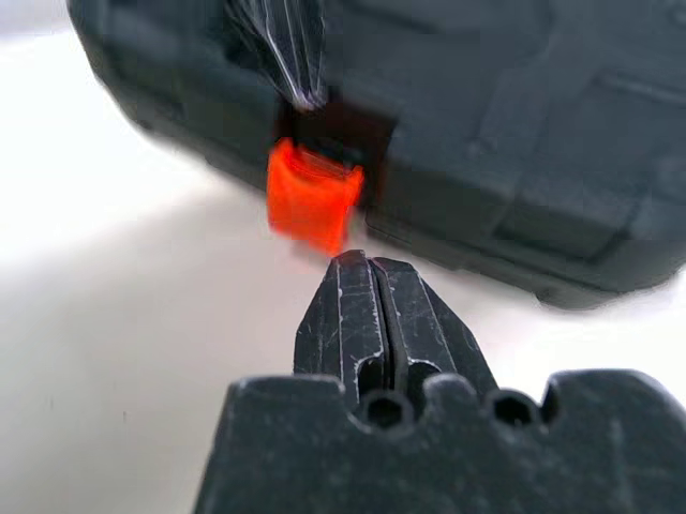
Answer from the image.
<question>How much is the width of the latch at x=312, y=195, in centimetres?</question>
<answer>Roughly 3 cm</answer>
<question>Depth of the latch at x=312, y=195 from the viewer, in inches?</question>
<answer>Roughly 5 in</answer>
